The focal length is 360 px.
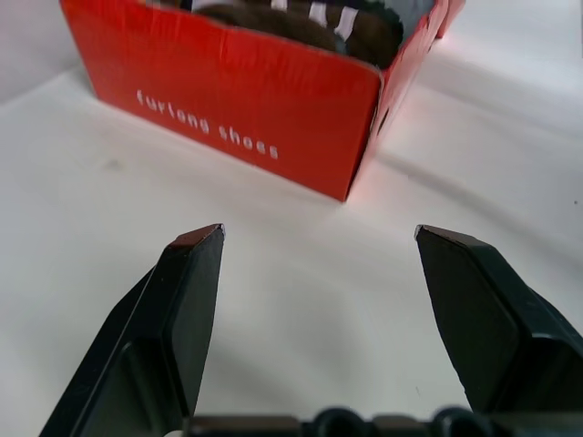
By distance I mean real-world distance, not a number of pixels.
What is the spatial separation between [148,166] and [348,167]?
0.115 metres

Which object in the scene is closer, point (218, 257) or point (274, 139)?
point (218, 257)

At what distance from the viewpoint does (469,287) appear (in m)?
0.074

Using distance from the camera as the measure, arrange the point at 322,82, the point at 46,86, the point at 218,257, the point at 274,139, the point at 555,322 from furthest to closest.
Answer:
1. the point at 46,86
2. the point at 274,139
3. the point at 322,82
4. the point at 218,257
5. the point at 555,322

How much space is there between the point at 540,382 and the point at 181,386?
64 mm

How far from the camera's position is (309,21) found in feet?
0.671

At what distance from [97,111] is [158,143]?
2.12 inches

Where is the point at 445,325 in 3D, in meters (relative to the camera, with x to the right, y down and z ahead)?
(0.037, 0.025, 0.085)

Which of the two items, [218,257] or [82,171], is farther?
[82,171]

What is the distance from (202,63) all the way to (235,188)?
67 mm

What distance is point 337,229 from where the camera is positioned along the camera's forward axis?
0.194m

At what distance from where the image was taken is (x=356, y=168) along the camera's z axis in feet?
0.608

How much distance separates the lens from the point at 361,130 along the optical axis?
16.4cm

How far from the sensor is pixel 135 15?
0.568 ft

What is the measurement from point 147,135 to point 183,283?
0.609 ft

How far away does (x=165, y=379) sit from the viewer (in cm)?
6.3

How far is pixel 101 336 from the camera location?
6.1 centimetres

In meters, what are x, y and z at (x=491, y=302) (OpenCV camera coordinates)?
(0.037, 0.016, 0.067)

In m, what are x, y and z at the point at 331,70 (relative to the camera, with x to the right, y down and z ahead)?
(0.016, -0.063, 0.150)

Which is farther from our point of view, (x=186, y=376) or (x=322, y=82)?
(x=322, y=82)

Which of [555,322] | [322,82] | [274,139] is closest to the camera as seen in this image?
[555,322]

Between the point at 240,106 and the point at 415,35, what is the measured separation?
91 mm

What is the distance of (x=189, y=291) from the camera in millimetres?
69
